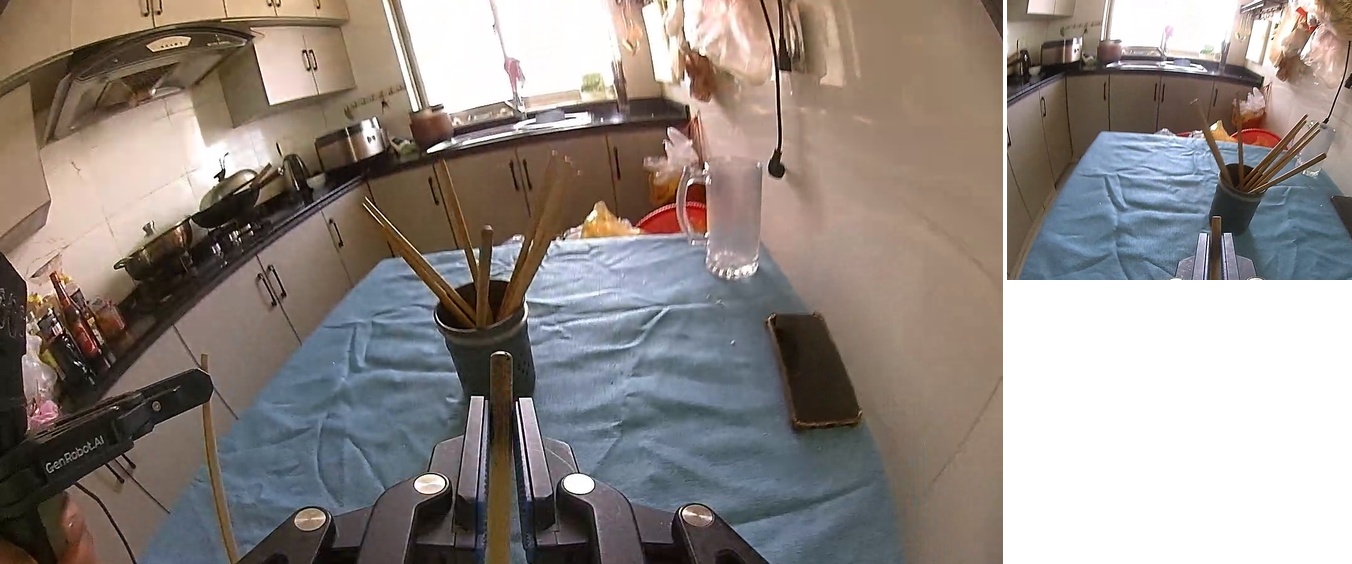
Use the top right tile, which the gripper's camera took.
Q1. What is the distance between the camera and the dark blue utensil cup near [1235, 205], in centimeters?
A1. 31.4 centimeters.

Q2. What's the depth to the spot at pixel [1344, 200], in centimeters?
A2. I'd say 44.4 centimeters.

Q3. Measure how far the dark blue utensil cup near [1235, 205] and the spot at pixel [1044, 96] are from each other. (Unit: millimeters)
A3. Estimated: 1364 millimeters.

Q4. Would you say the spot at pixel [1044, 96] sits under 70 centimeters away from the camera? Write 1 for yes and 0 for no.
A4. 0

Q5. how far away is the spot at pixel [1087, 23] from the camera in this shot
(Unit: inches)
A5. The depth is 69.6 inches.

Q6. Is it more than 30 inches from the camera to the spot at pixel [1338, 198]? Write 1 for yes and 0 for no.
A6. 0

